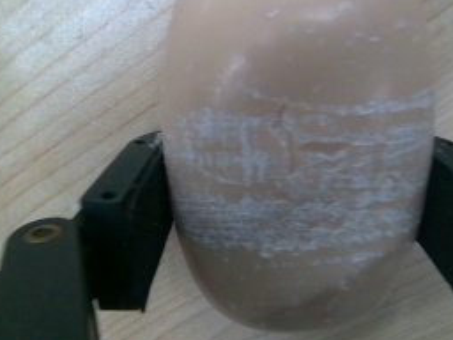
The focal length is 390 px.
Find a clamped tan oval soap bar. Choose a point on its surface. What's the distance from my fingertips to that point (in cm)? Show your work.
Where the fingertips would meet: at (283, 159), depth ≈ 11.2 cm
Clamped tan oval soap bar: at (298, 119), depth ≈ 6.9 cm
Forward = object depth - fingertip depth = 6.9 - 11.2 = -4.3 cm
Right of the fingertips ≈ -0.1 cm
Down from the fingertips ≈ -0.8 cm
Distance = sqrt(forward^2 + right^2 + down^2) = sqrt((-4.3)^2 + (-0.1)^2 + (-0.8)^2) = 4.4 cm
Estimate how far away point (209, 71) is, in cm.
7.0
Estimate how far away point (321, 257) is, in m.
0.077
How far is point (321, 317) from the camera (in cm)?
8.2
